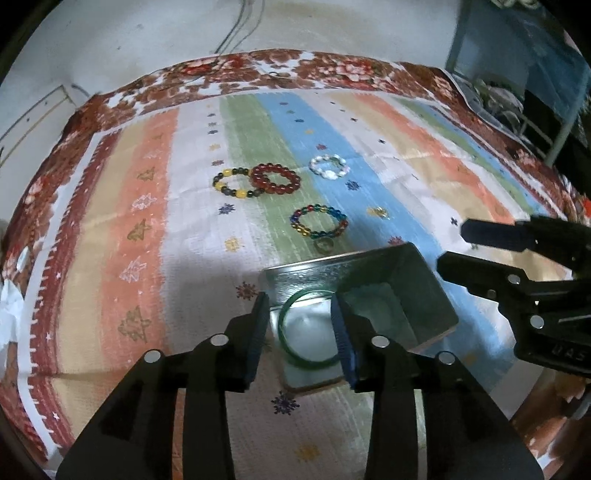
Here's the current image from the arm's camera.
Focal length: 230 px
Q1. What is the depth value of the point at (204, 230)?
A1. ~263 millimeters

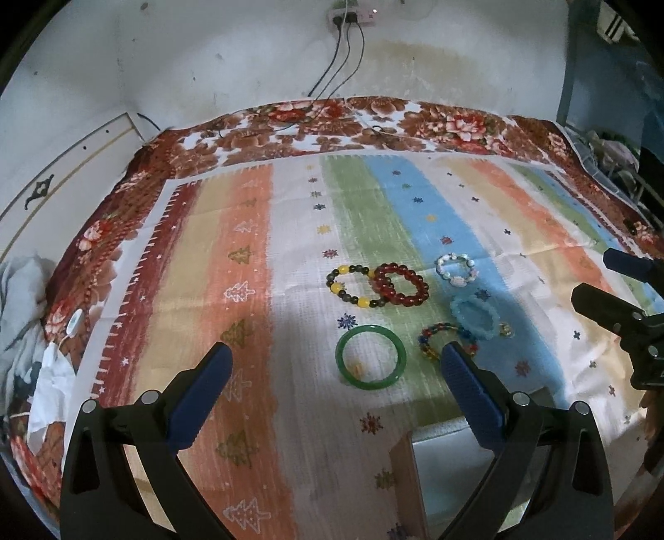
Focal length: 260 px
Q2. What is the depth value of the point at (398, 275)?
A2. ~333 millimeters

